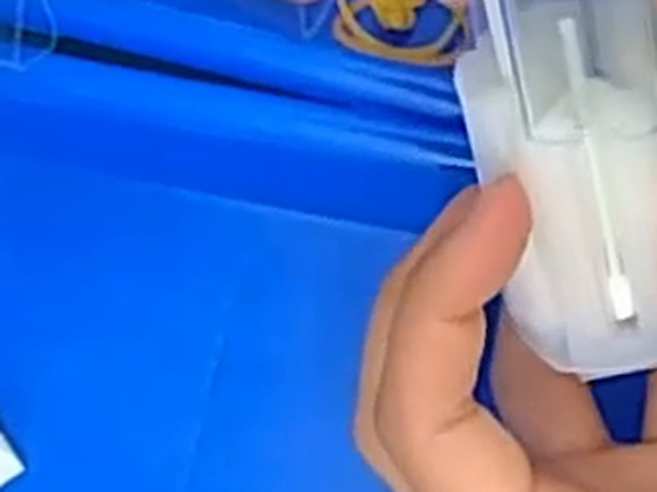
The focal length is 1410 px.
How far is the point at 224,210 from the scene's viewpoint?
0.33 metres

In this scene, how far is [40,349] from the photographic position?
330 millimetres

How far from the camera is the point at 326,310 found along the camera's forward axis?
1.049 ft

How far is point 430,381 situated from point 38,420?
135 mm

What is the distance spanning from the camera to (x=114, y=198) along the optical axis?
336 mm

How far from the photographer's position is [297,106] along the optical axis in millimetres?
310

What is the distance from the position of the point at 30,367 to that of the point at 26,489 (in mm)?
27

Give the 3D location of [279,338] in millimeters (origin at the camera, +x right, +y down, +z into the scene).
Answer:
(-11, 21, 320)

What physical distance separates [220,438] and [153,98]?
0.08 metres

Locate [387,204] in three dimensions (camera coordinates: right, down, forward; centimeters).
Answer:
(1.4, -0.9, 32.6)

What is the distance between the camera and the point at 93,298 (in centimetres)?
33.1

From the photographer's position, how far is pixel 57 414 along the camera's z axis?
0.33m

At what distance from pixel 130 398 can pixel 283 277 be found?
0.04 m

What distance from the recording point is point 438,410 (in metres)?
0.22

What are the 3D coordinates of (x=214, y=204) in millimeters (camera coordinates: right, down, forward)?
(-26, -9, 331)

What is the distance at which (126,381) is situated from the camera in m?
0.32

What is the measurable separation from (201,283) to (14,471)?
0.190ft
